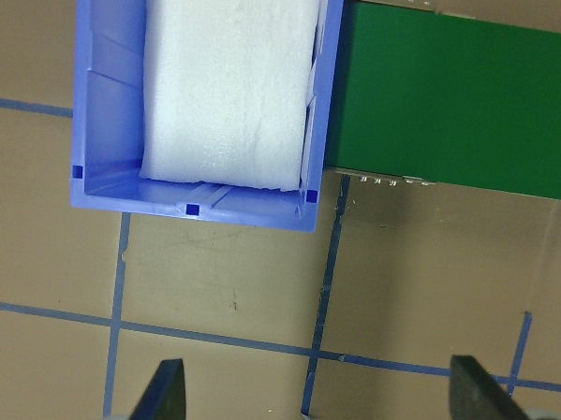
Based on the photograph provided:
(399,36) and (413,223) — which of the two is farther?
(413,223)

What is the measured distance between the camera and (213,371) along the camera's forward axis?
0.521 meters

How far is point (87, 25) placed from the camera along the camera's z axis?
0.331 m

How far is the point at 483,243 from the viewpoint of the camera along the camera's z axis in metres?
0.492

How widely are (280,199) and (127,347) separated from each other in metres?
0.269

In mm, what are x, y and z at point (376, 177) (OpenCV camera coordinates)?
(91, -31, 411)

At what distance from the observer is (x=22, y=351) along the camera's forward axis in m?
0.521

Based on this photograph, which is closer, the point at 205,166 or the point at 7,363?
the point at 205,166

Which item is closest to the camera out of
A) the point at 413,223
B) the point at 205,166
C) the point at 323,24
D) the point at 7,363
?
the point at 323,24

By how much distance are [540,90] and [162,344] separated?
1.575ft

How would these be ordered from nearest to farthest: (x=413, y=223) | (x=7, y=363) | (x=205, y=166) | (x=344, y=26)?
(x=344, y=26) → (x=205, y=166) → (x=413, y=223) → (x=7, y=363)

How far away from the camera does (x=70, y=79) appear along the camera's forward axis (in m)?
0.471

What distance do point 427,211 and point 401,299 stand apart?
0.349ft

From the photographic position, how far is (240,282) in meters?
0.503

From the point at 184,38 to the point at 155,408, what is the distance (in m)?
0.391

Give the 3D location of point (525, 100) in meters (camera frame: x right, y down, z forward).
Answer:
(0.224, -0.100, 0.397)

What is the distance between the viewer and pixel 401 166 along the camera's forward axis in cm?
40.8

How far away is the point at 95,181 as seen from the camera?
0.368 meters

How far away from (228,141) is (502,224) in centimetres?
31.7

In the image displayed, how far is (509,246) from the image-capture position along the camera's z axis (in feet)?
1.615

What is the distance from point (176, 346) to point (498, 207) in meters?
0.405

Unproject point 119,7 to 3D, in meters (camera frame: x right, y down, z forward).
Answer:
(-0.140, -0.177, 0.378)

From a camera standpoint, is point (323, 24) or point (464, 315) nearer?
point (323, 24)
